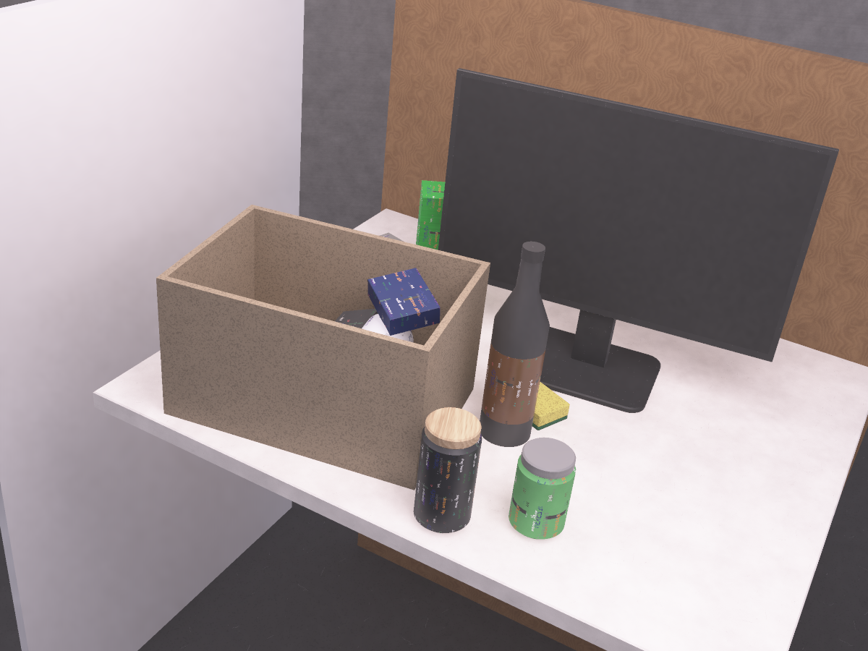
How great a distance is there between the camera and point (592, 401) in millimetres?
1565

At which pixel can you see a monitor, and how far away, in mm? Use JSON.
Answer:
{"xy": [630, 223], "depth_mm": 1495}

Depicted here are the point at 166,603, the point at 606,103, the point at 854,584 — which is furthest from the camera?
the point at 854,584

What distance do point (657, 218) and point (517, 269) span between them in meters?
0.24

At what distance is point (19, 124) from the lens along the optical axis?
1.49m

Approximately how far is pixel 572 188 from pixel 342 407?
479 mm

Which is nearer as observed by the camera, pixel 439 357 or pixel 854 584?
pixel 439 357

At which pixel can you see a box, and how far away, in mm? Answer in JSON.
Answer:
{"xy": [403, 301], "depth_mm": 1402}

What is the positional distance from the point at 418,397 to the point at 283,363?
0.19 m

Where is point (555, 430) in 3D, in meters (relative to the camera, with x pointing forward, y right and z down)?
(1.498, 0.179, 0.154)

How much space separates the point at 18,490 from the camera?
5.720 ft

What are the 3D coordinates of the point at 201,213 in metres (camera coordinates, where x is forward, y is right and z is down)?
(1.938, -0.441, -0.213)

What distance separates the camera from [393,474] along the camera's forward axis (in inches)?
53.39

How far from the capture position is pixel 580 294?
158.0 centimetres

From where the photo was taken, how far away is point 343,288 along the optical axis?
1.55 m

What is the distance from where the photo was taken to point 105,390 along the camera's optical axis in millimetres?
1482

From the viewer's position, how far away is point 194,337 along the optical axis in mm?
1360

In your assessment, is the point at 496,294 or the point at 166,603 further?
the point at 166,603

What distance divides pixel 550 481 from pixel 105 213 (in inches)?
36.01
